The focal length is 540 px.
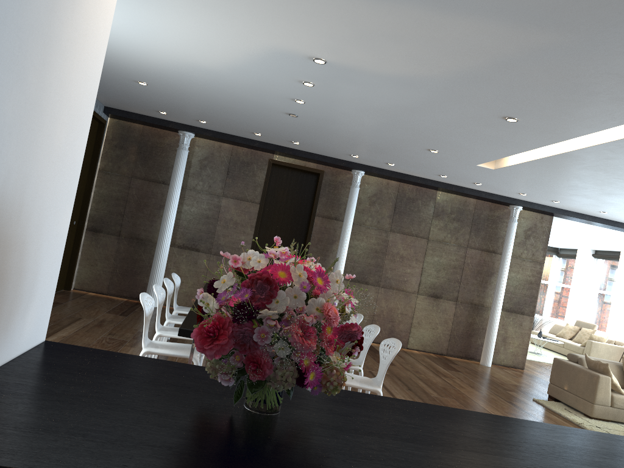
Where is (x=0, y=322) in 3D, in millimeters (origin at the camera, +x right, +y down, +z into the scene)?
(-894, 254, 1550)

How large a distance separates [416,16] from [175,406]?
109 inches

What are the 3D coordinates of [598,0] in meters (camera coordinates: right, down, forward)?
(1.47, -1.20, 2.78)

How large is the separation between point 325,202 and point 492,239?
10.4ft

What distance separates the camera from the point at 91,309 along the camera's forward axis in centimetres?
752

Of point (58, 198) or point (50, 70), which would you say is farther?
point (58, 198)

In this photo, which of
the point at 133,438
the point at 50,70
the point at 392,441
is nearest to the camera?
the point at 133,438

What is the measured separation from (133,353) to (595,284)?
46.7 feet

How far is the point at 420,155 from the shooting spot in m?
7.44

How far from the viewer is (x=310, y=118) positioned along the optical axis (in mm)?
6597

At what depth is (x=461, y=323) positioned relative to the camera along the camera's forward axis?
32.2 feet

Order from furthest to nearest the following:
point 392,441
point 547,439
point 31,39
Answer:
point 547,439, point 392,441, point 31,39

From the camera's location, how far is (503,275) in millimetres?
9599

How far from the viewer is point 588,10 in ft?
9.45

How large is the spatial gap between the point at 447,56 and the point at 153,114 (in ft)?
18.8

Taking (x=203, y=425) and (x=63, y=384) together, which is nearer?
(x=203, y=425)

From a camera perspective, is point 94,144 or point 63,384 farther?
point 94,144

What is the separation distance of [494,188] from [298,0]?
20.7ft

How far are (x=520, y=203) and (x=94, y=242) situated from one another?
24.0ft

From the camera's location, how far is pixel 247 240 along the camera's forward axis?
928 cm

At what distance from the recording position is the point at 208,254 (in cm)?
918

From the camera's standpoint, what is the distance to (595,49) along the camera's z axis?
3308mm

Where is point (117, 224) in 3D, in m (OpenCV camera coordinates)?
(-3.24, -0.16, 8.98)
